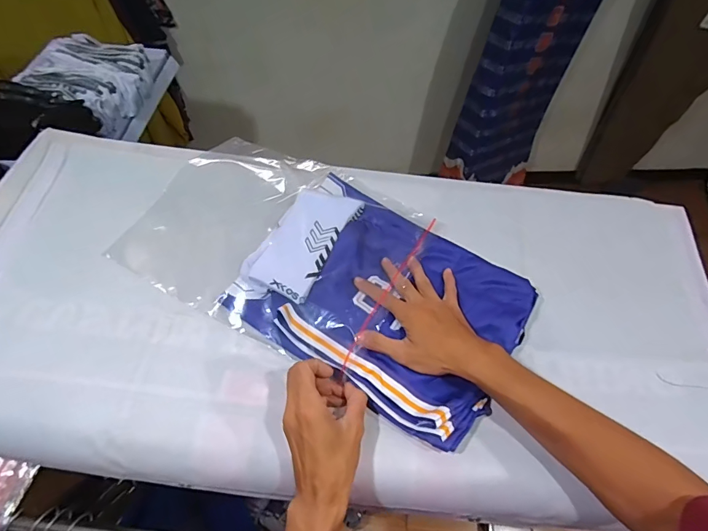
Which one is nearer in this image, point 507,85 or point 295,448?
point 295,448

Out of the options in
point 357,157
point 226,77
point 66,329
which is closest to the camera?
point 66,329

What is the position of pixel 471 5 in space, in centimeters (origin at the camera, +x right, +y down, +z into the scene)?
(40.6, -90.2, 144.8)

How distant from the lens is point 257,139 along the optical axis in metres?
1.691

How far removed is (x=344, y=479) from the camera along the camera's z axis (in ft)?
1.330

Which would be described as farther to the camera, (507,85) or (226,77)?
(226,77)

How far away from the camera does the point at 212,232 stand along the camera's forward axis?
0.607 m

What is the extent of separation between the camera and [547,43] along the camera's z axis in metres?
1.357

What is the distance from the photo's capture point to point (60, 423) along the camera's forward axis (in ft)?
1.496

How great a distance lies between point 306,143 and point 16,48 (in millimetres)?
941

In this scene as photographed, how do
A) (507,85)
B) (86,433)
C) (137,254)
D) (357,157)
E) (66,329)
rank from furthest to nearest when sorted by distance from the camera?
1. (357,157)
2. (507,85)
3. (137,254)
4. (66,329)
5. (86,433)

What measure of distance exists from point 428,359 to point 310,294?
6.67 inches

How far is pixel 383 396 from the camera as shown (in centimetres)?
47.8

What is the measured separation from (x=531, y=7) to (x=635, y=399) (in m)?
1.171

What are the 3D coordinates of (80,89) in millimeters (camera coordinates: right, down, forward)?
(-507, -326, 773)

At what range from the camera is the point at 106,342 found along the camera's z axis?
0.515m

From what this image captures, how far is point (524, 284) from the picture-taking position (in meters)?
0.541

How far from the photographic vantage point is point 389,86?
5.273 feet

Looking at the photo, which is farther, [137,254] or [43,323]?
[137,254]

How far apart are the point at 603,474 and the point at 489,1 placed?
5.036ft

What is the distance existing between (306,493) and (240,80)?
1.524 meters

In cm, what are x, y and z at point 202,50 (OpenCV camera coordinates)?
(-53.3, -75.5, 146.9)

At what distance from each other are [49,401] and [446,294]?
0.482 m
